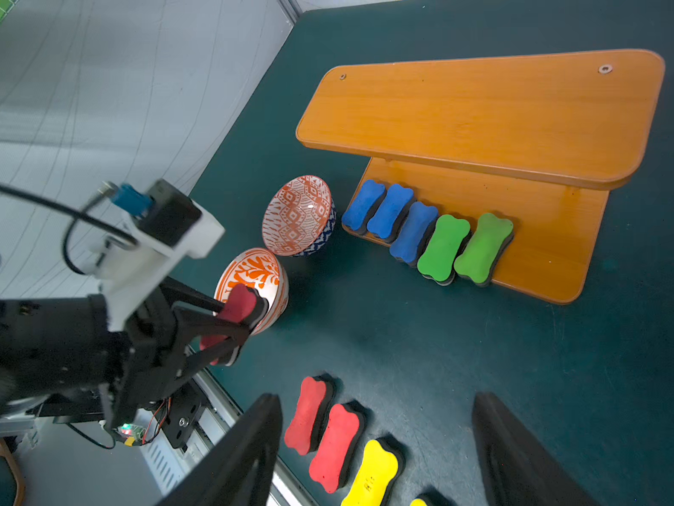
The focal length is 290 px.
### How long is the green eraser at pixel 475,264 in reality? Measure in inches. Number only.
2.8

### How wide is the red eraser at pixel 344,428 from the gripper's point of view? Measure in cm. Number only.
3.6

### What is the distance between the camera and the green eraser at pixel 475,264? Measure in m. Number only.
0.302

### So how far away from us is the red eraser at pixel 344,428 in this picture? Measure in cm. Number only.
30.5

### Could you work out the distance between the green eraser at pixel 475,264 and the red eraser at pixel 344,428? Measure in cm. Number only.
21.3

